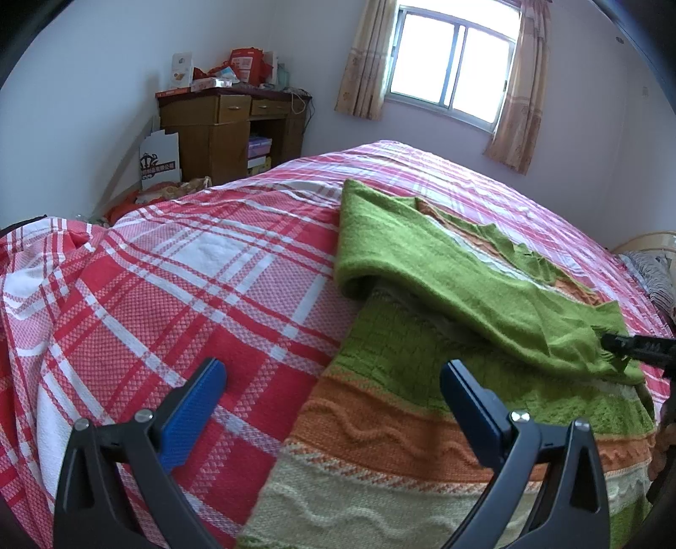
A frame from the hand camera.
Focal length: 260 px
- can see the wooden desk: yes
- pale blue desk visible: no
